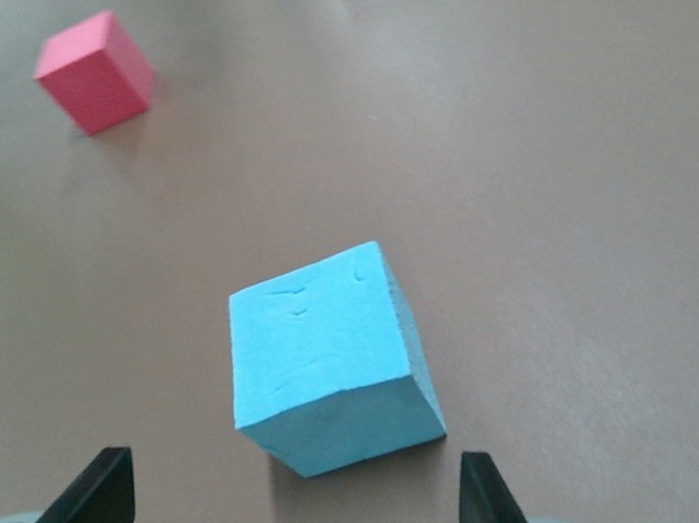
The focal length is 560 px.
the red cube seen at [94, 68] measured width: 8 centimeters.
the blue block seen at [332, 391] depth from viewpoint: 19 centimeters.
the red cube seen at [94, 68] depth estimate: 42 centimeters.
